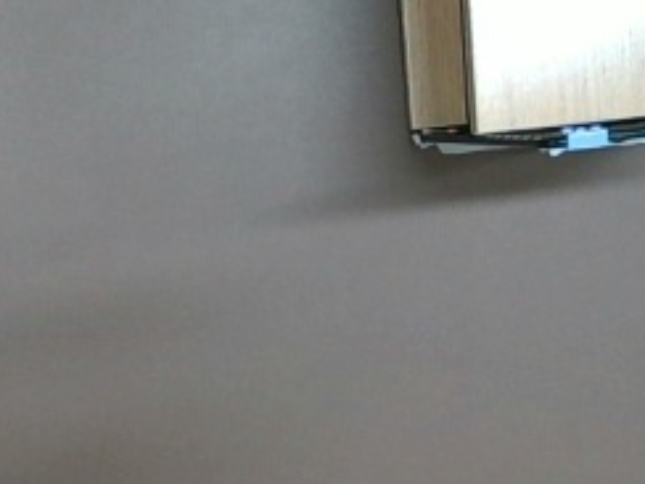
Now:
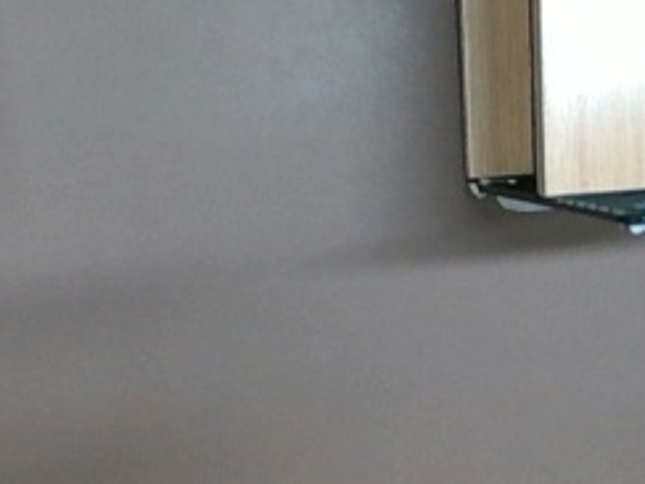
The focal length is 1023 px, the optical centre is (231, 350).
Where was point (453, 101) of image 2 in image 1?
[394, 58]
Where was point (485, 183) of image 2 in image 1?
[426, 133]
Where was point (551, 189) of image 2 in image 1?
[482, 127]
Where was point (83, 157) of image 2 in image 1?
[43, 122]
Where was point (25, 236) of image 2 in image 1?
out of view
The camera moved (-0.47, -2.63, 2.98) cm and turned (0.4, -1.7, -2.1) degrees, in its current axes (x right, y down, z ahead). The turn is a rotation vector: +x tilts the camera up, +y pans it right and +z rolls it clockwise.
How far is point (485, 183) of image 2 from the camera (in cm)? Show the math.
Same point in image 1: (426, 133)
Lens distortion: small
Without the rotation = (426, 133) rotated by (-0.4, 1.7, 2.1) degrees = (465, 147)
Disparity in y = 147 - 183 = -36 px
Pixels from centre = 147 - 350 = -203 px
Depth = (focal length · move down - pixels from centre · move ahead) / disparity = (1023 · (-2.63) - (-203) · 2.98) / (-36) = (-2690.49 - (-604.94)) / (-36) = -2085.55 / (-36) = 57.9 cm
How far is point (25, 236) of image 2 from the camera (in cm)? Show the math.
Same point in image 1: out of view, so can't triangulate
Estimated depth ≈ 61.0 cm
